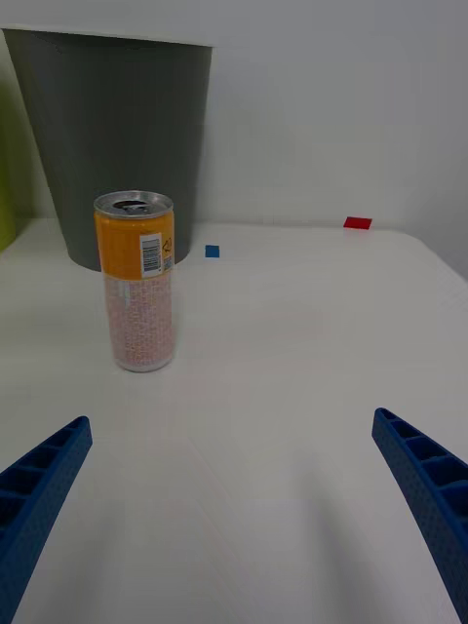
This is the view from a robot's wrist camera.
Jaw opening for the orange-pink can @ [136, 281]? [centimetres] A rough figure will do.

It's about 5 centimetres across.

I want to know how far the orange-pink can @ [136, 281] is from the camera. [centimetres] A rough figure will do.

It's 26 centimetres away.

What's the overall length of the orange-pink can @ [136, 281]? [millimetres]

Best guess, 139 millimetres.

